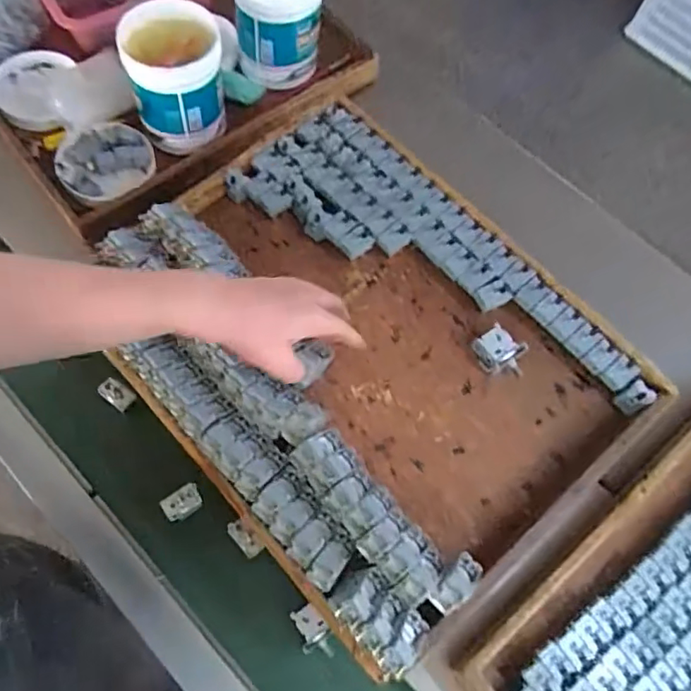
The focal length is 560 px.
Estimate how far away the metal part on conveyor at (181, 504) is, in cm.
60.5
